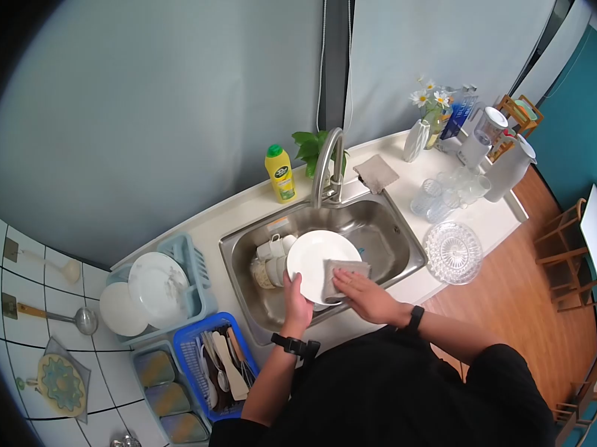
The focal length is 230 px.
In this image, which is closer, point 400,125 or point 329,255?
point 329,255

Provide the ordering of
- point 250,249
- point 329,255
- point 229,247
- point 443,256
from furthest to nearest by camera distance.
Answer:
point 250,249 > point 229,247 > point 443,256 > point 329,255

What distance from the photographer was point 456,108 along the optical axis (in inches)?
26.00

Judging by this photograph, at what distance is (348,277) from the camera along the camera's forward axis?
20.70 inches

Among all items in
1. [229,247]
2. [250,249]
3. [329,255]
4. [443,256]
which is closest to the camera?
[329,255]

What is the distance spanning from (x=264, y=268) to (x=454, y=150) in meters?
0.931

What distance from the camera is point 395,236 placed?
2.567 feet

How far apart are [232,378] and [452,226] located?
0.865m

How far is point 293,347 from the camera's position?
442 millimetres

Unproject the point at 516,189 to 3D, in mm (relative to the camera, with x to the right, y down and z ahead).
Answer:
(2823, -516, 1964)

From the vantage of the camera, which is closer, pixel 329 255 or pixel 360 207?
pixel 329 255

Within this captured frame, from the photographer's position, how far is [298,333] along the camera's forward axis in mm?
461

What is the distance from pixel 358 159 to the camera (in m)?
0.820

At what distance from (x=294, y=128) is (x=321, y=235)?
44.1 centimetres

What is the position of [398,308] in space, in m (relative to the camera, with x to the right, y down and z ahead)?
(0.213, 0.182, 0.434)

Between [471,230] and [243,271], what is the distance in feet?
2.864

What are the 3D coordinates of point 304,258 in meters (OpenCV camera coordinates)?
(0.015, 0.084, 0.553)

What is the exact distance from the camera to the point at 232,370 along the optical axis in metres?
0.530

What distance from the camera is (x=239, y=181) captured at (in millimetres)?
998

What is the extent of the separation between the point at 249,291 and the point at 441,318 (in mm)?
686

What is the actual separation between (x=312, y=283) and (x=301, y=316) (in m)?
0.087

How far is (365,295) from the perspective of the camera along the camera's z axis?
466 millimetres

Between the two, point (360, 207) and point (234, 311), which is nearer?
point (234, 311)
